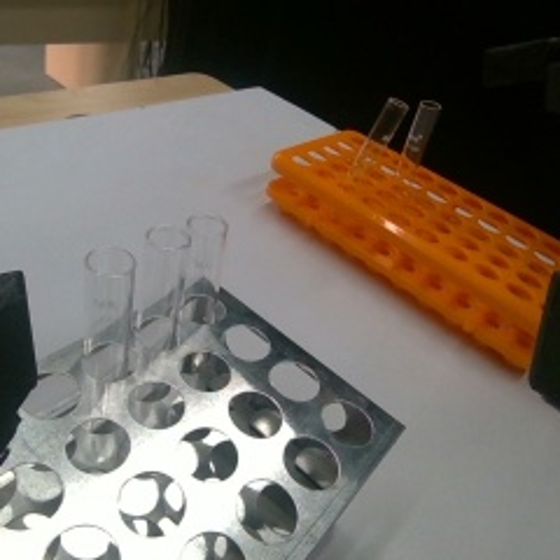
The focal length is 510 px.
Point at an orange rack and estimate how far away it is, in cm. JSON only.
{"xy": [460, 253], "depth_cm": 34.3}
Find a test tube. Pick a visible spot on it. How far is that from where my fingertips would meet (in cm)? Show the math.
Where the fingertips would meet: pixel (273, 289), depth ≈ 11.2 cm
Test tube: pixel (206, 225), depth ≈ 18.2 cm
Forward = object depth - fingertip depth = 18.2 - 11.2 = 7.0 cm
Right of the fingertips ≈ -1.8 cm
Down from the fingertips ≈ -2.2 cm
Total distance = √(forward² + right² + down²) = √(7.0² + (-1.8)² + (-2.2)²) = 7.6 cm
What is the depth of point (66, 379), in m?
0.165
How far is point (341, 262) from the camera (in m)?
0.386
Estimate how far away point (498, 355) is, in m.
0.344
